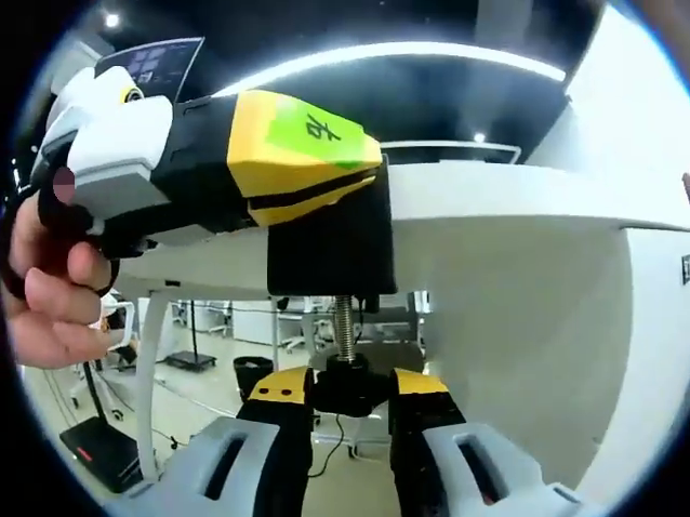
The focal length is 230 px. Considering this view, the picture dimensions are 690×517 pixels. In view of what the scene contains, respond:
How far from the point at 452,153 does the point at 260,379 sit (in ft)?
11.706

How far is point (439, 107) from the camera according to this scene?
7.040 feet

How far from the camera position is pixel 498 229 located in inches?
3.49

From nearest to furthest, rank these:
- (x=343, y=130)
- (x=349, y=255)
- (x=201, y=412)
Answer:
1. (x=343, y=130)
2. (x=349, y=255)
3. (x=201, y=412)

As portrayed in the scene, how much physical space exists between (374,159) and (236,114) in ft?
0.144

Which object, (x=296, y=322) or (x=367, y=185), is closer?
(x=367, y=185)

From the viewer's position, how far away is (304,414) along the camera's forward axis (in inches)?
2.59

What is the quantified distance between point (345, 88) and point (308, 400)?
275.7cm

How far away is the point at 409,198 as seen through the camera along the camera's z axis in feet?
0.268

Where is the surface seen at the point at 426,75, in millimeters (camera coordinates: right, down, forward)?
(828, -1937, 1710)

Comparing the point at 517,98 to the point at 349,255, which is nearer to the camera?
the point at 349,255

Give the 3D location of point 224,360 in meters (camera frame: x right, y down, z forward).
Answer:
(-1.173, 0.978, 1.825)

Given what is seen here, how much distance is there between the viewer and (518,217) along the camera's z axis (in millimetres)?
74

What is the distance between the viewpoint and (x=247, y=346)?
243.6cm

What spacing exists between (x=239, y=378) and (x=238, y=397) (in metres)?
0.223

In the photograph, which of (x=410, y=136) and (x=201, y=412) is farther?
(x=410, y=136)

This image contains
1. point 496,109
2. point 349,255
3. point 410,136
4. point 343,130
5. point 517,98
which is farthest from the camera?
point 410,136

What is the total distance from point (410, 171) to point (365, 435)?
1.106m

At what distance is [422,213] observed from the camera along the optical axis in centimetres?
8.0

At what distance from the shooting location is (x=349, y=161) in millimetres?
61

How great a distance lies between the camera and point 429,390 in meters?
0.076

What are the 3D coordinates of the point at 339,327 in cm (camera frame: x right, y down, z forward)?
(-0.3, 3.1, 10.1)

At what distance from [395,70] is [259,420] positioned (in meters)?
2.657
